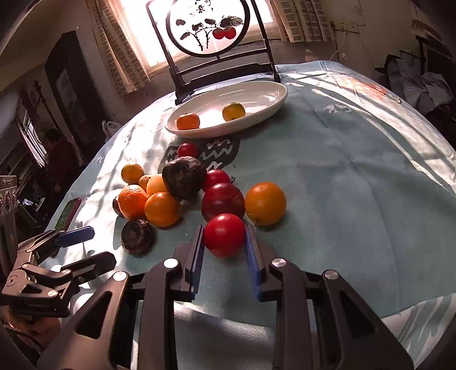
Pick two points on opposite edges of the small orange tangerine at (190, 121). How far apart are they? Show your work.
Physical span ≈ 4.6 cm
Edge pixels: (175, 123), (200, 120)
Span in pixels = √((200 - 175)² + (123 - 120)²) = 25 px
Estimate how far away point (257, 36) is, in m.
0.813
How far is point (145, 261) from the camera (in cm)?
15.7
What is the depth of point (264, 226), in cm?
14.9
